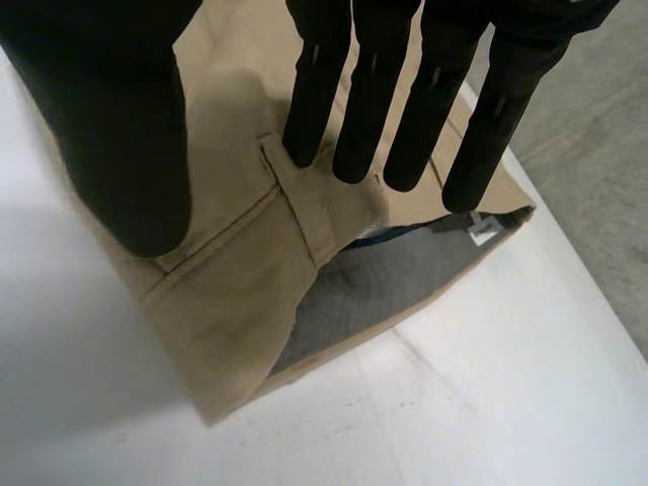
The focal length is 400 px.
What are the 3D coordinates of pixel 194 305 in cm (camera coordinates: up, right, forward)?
(-2.1, -4.1, 12.9)

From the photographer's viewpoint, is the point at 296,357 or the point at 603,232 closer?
the point at 296,357

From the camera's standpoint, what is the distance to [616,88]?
0.526 metres

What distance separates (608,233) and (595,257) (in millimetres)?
38

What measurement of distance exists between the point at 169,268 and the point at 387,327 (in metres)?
0.114

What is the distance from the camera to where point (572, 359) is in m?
0.343

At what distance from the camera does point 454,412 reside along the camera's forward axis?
200mm

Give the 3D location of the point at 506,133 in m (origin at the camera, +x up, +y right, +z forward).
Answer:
(0.034, 0.059, 0.125)

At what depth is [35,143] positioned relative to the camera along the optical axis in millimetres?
132

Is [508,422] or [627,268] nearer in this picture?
[508,422]

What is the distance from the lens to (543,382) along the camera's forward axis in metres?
0.283

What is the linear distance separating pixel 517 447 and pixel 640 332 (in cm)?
45.1

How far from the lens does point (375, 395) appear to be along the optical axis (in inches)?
6.72

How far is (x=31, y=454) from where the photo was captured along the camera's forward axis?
0.095 meters

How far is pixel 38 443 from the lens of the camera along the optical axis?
0.316 ft

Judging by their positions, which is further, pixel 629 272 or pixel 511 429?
pixel 629 272

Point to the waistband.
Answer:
(303,214)

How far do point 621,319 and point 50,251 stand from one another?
0.667 m
